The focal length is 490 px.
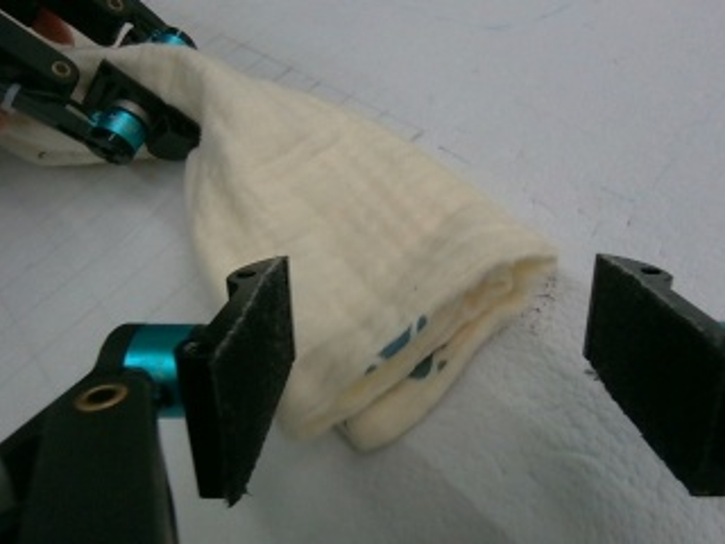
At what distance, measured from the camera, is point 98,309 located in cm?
16.6

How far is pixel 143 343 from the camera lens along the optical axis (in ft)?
0.244

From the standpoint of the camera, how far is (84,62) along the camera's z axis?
0.165 metres

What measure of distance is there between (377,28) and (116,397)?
20.5 cm

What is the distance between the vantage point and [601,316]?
9.0 cm

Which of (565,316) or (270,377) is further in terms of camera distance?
(565,316)

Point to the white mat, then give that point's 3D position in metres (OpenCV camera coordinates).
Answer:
(644, 112), at (0.094, -0.053, 0.157)

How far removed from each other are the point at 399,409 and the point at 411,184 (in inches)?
2.22

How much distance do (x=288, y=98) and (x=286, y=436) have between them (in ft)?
0.341

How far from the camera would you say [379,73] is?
0.663 feet

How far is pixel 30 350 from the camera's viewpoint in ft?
0.536

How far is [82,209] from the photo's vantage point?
0.199m

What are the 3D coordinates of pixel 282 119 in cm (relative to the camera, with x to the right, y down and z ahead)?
(-2.4, -4.7, 15.1)

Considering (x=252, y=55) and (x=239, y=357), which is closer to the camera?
(x=239, y=357)

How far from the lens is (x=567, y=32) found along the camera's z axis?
189 millimetres

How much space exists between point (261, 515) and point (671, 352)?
0.095 m

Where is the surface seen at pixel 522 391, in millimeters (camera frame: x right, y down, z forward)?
(39, 29, 118)

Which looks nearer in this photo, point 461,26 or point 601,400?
point 601,400
